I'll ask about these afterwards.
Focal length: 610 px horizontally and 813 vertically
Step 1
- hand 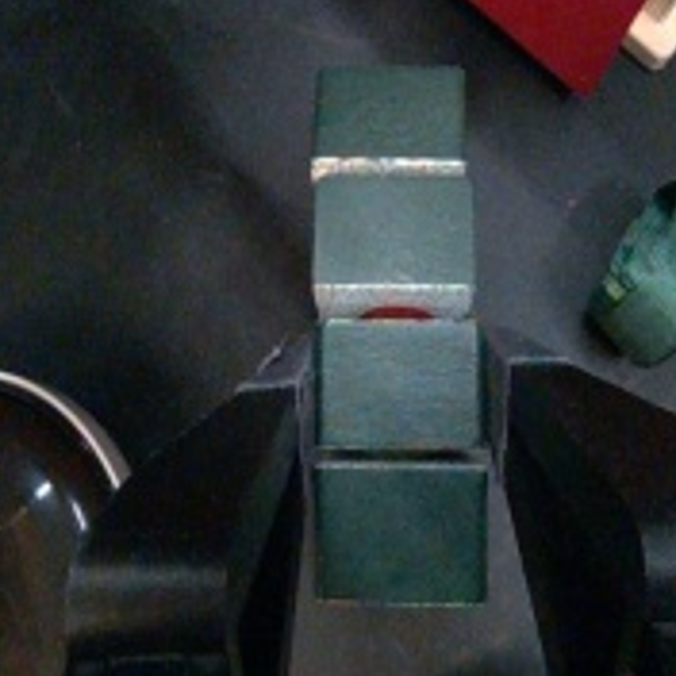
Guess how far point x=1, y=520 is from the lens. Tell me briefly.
Around 21 centimetres.
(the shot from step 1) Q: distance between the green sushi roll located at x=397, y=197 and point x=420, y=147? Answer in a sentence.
My estimate is 1 centimetre.
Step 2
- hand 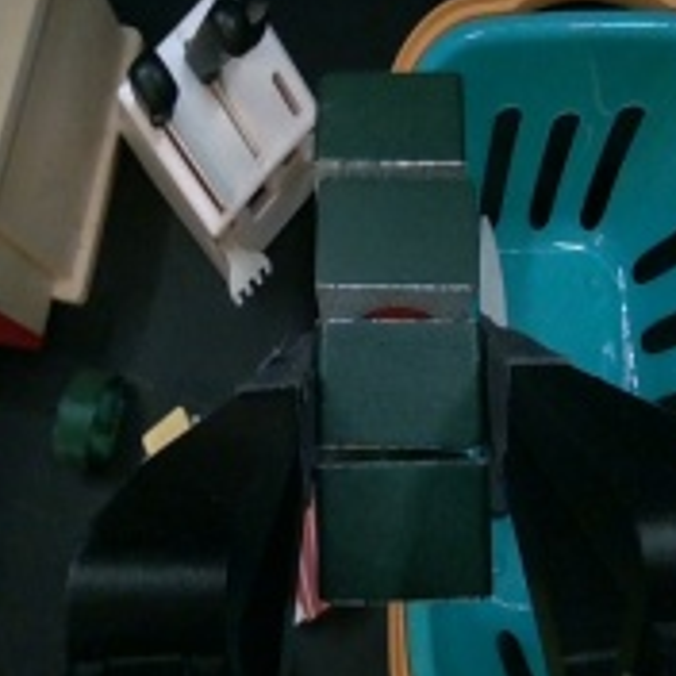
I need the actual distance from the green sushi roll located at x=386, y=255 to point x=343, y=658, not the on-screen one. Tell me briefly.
27 centimetres
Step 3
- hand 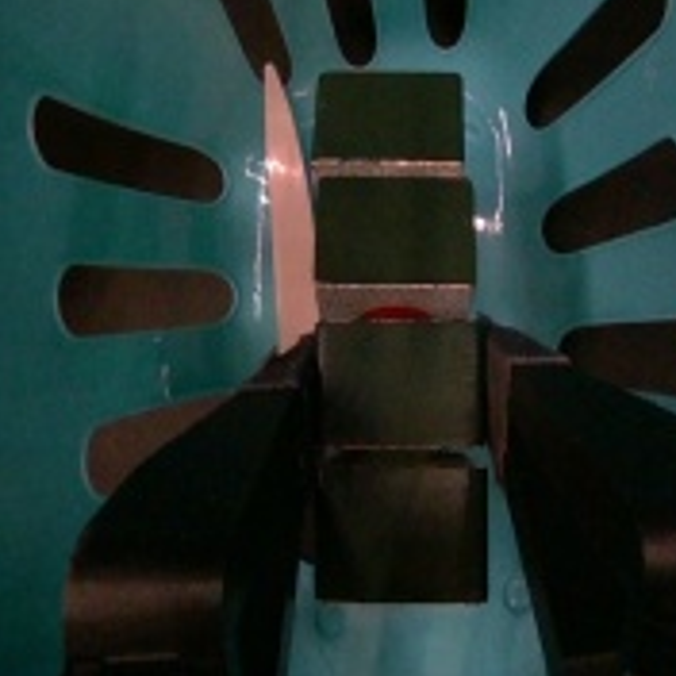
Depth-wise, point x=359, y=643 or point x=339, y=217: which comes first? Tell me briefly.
Going with point x=339, y=217.
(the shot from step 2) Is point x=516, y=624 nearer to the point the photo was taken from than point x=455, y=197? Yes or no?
No.
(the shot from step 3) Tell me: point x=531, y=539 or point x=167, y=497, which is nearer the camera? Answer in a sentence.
I'd say point x=167, y=497.
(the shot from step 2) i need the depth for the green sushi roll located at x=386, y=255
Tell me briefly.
Depth: 13 centimetres.
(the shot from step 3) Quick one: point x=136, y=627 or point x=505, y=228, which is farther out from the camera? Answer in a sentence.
Point x=505, y=228 is more distant.
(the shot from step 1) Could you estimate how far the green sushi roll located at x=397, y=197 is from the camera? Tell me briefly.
Looks like 13 centimetres.
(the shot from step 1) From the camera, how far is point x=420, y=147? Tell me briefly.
About 13 centimetres from the camera.
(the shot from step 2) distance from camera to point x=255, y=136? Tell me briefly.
Approximately 29 centimetres.
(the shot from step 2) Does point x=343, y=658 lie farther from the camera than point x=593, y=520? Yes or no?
Yes.
